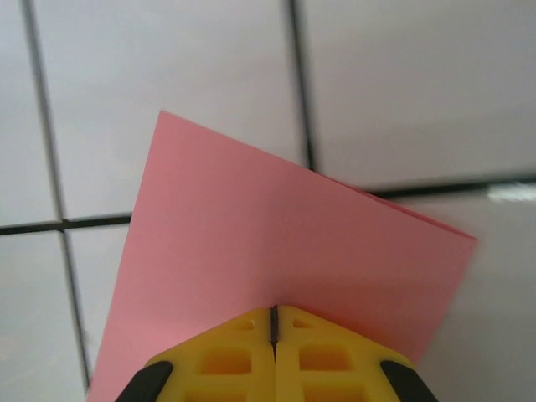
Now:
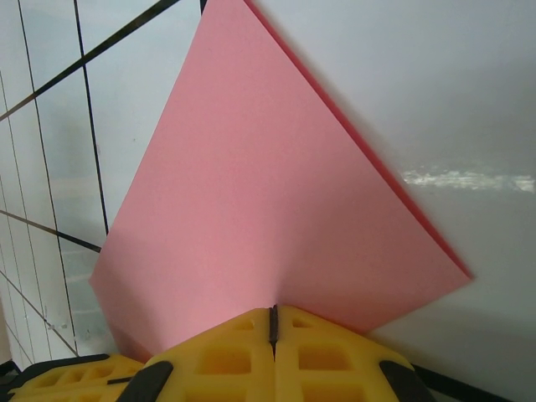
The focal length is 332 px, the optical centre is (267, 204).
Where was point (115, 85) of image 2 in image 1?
[133, 269]
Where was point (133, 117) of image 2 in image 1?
[170, 314]
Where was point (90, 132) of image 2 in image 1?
[69, 312]
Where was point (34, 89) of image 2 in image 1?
out of view
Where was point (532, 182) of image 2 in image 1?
out of view
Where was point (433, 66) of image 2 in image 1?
out of view
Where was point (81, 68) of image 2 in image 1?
[57, 233]
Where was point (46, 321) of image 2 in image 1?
out of view
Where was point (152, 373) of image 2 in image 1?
on the gripper
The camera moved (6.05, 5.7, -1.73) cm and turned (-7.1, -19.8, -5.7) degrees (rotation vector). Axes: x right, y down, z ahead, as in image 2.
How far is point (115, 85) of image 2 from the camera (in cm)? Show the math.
In image 1: (133, 269)
Lens distortion: small
With the camera's turn undone = (133, 269) rotated by (7.1, 19.8, 5.7) degrees = (252, 217)
Shift in x = 252 − 115 = 137 px
Pixels from centre = 252 − 267 = -15 px
Depth = (focal length × move right − pixels from centre × move ahead) / shift = (332 × 6.05 − (-15) × (-1.73)) / 137 = (2008.6 − 25.95) / 137 = 1982.65 / 137 = 14.5 cm
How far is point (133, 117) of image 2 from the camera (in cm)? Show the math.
In image 1: (170, 314)
Lens distortion: small
With the camera's turn undone = (170, 314) rotated by (7.1, 19.8, 5.7) degrees = (281, 262)
Shift in x = 281 − 133 = 148 px
Pixels from centre = 281 − 267 = 14 px
Depth = (focal length × move right − pixels from centre × move ahead) / shift = (332 × 6.05 − 14 × (-1.73)) / 148 = (2008.6 − (-24.22)) / 148 = 2032.82 / 148 = 13.7 cm
